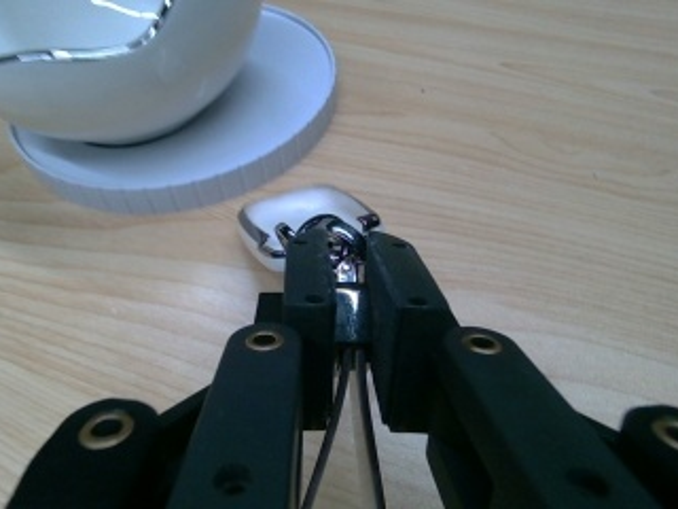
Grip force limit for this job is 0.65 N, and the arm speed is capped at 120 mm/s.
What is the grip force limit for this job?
0.65 N
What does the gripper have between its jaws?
A shiny metal piece
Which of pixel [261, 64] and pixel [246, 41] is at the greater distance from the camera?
pixel [261, 64]
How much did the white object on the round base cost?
I can't tell its price from the photo.
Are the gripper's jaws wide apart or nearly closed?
Nearly closed
